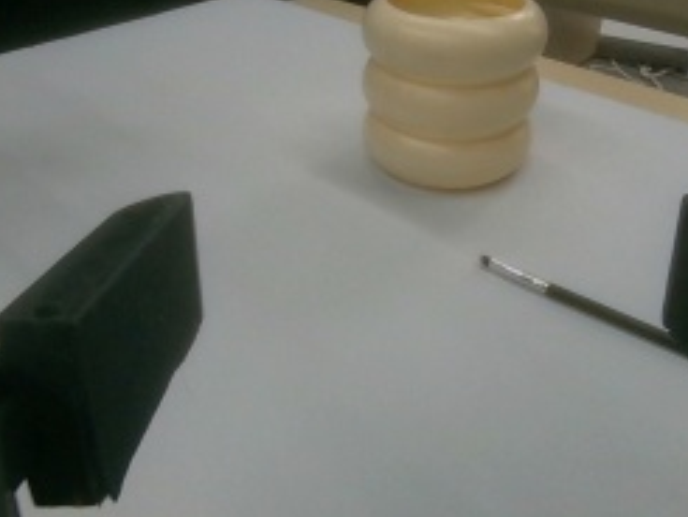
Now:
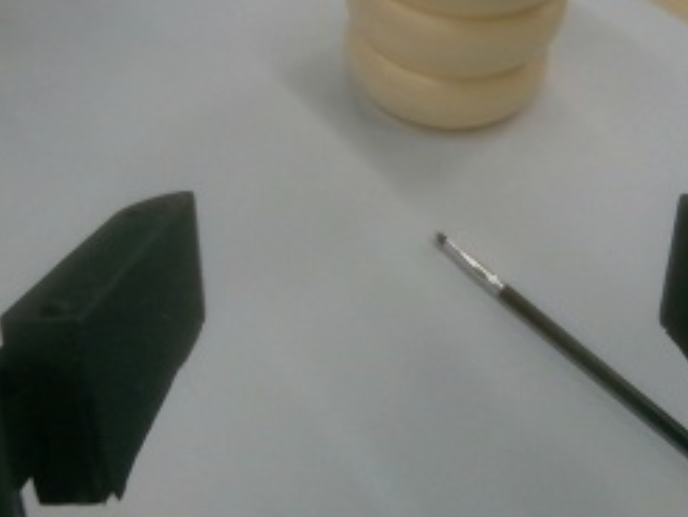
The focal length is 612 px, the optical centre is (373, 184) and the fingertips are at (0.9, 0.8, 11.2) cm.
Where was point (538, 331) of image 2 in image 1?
[587, 313]
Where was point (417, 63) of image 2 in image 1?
[431, 131]
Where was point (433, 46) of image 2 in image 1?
[443, 113]
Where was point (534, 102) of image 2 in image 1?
[527, 165]
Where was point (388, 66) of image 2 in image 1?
[406, 140]
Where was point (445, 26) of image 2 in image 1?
[450, 97]
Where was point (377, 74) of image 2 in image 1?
[397, 150]
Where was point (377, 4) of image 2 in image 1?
[393, 89]
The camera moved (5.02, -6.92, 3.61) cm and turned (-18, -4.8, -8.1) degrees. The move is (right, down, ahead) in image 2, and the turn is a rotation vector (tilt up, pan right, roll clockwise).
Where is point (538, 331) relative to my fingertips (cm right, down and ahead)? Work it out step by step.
In image 1: (587, 313)
Lens distortion: small
With the camera's turn undone = (587, 313) rotated by (18, 4.8, 8.1) degrees = (633, 153)
Shift in y = 153 - 331 = -178 px
Pixels from centre = 153 - 184 = -31 px
Depth = (focal length * move down - pixels from centre * move ahead) / shift = (612 * (-6.92) - (-31) * 3.61) / (-178) = (-4235.04 - (-111.91)) / (-178) = -4123.13 / (-178) = 23.2 cm
Right of the camera = (x - centre x) * depth / focal length = (538 - 373) * 23.2 / 612 = 6.3 cm
Down from the camera = (y - centre y) * depth / focal length = (331 - 184) * 23.2 / 612 = 5.6 cm
From the fingertips = (right, down, depth) - fingertips = (6.3, 5.6, 23.2) - (0.9, 0.8, 11.2) = (5.4, 4.8, 12.0) cm
Would the fingertips close on that exact spot? no
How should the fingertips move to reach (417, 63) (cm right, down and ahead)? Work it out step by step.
In image 1: (431, 131)
Lens distortion: small
With the camera's turn undone = (431, 131) rotated by (18, 4.8, 8.1) degrees = (512, -63)
Shift in y = -63 - 63 = -126 px
Pixels from centre = -63 - 184 = -247 px
Depth = (focal length * move down - pixels from centre * move ahead) / shift = (612 * (-6.92) - (-247) * 3.61) / (-126) = (-4235.04 - (-891.67)) / (-126) = -3343.37 / (-126) = 26.5 cm
Right of the camera = (x - centre x) * depth / focal length = (417 - 373) * 26.5 / 612 = 1.9 cm
Down from the camera = (y - centre y) * depth / focal length = (63 - 184) * 26.5 / 612 = -5.2 cm
From the fingertips = (right, down, depth) - fingertips = (1.9, -5.2, 26.5) - (0.9, 0.8, 11.2) = (1.0, -6.0, 15.3) cm
Would the fingertips close on that exact spot? no
